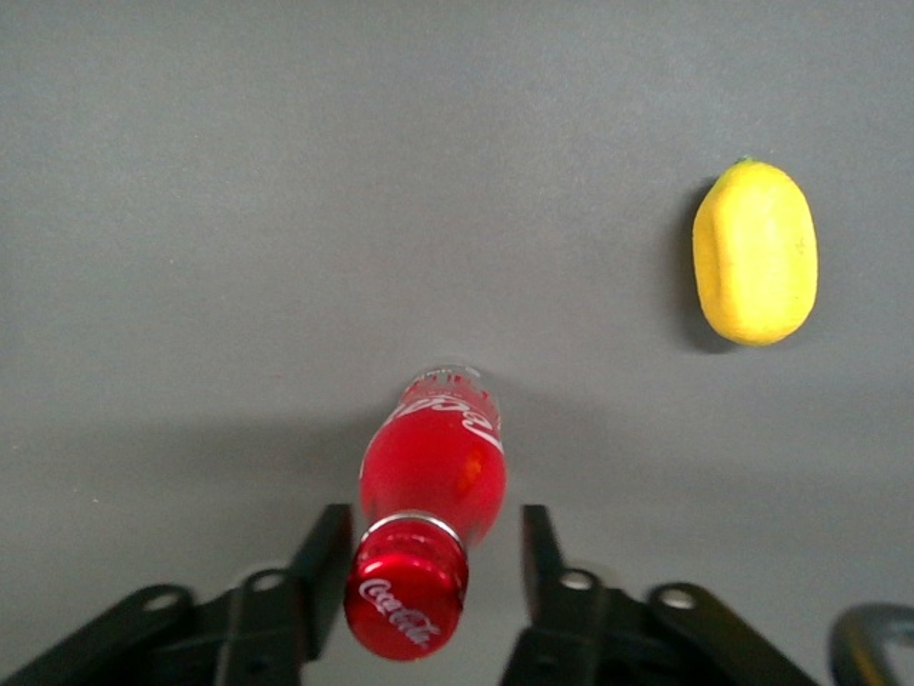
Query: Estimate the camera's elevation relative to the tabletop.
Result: 298 mm.
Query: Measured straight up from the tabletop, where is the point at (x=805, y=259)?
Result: 39 mm.
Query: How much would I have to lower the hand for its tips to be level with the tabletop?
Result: 150 mm.
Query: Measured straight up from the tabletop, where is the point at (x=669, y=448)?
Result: 0 mm.
